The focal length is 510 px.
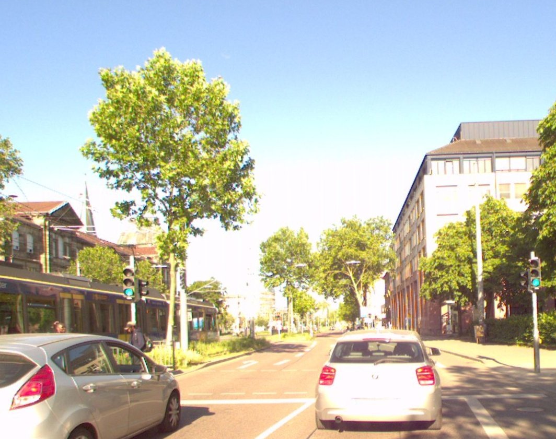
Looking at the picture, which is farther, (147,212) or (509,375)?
(147,212)

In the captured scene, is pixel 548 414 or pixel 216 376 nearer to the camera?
pixel 548 414

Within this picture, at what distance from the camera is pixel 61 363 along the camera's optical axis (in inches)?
198

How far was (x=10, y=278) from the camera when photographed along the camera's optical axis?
16084mm

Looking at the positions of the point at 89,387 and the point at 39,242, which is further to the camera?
the point at 39,242

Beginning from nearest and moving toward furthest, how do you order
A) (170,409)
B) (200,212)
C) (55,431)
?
(55,431) < (170,409) < (200,212)

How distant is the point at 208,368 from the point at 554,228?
1422cm

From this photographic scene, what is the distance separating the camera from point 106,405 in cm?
552

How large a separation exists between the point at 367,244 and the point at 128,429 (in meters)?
75.1

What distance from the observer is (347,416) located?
608cm

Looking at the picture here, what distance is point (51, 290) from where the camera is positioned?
1796 cm

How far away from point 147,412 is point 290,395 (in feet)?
14.8

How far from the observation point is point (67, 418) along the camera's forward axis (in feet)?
15.5

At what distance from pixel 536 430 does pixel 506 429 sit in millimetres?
411

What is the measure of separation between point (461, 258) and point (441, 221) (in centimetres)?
2434

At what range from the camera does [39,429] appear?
179 inches

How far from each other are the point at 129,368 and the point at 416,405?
3794mm

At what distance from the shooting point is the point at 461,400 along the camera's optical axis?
888cm

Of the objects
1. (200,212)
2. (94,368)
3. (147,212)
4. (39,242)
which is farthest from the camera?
(39,242)

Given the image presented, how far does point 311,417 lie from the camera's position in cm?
774

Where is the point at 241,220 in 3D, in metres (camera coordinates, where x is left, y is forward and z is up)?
(1.19, 19.12, -0.09)

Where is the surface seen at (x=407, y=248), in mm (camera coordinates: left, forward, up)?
(-19825, 75500, -4049)

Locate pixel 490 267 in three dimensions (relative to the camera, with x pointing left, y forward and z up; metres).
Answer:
(-14.89, 33.51, -3.06)
